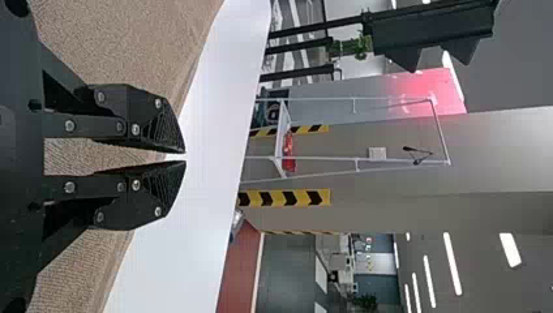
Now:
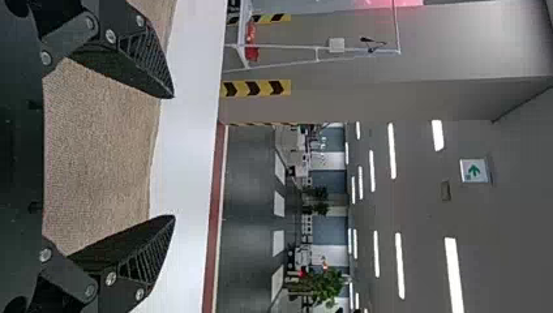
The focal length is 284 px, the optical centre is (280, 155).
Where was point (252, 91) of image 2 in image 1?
[289, 201]
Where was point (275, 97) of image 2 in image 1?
[314, 207]
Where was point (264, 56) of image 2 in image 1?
[301, 167]
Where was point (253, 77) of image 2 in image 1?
[291, 186]
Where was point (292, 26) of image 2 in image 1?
[331, 136]
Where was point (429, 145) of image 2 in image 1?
[501, 258]
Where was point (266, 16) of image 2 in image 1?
[304, 127]
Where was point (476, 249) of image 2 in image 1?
out of view
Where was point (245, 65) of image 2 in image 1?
[282, 175]
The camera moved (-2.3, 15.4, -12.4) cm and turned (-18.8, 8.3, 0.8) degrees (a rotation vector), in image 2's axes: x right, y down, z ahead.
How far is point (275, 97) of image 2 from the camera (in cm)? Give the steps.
Match in image 1: (314, 207)
Lens distortion: small
Without the rotation = (314, 207) rotated by (18.8, -8.3, -0.8) degrees = (272, 113)
Disparity in y = 113 − 97 = 16 px
Pixels from centre = 113 − 155 = -42 px
Depth = (focal length × move down − pixels from centre × move ahead) ÷ disparity = (284 × 15.4 − (-42) × (-12.4)) ÷ 16 = (4373.6 − 520.8) ÷ 16 = 3852.8 ÷ 16 = 240.8 cm
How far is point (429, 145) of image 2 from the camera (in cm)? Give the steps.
Match in image 1: (501, 258)
Lens distortion: small
Without the rotation = (501, 258) rotated by (18.8, -8.3, -0.8) degrees = (432, 154)
Disparity in y = 154 − 145 = 9 px, too small to triangulate
Estimated depth ≈ 430.3 cm
